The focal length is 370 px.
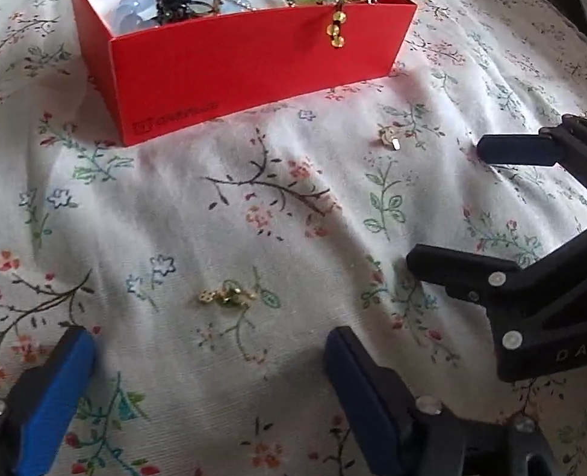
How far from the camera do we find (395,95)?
211 millimetres

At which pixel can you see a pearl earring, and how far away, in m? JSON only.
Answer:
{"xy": [392, 137], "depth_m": 0.186}

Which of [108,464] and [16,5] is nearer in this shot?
[108,464]

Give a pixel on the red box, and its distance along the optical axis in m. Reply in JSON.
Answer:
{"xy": [240, 45], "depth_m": 0.140}

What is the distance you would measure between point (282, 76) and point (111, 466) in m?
0.177

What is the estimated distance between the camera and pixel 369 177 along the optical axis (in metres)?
0.169

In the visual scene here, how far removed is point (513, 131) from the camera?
227mm

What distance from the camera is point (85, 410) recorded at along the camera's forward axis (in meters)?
0.089

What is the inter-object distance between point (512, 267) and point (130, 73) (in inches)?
6.29

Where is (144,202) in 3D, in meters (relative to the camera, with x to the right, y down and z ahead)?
(-0.057, -0.014, 0.133)

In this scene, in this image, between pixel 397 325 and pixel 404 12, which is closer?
pixel 397 325

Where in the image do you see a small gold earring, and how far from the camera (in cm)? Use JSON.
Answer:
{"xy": [226, 295], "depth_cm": 12.5}

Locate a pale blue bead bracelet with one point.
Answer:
(138, 2)

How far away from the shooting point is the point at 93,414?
0.089m

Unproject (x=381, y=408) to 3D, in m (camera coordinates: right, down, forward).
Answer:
(0.022, 0.039, 0.078)

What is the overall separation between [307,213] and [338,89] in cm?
9.3

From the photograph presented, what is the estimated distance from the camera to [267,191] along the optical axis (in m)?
0.151

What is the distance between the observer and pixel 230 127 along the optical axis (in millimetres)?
162

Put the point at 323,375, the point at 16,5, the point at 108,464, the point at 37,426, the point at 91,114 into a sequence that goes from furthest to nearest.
the point at 16,5, the point at 91,114, the point at 323,375, the point at 108,464, the point at 37,426

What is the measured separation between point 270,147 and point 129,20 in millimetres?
88

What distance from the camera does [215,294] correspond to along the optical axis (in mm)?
125
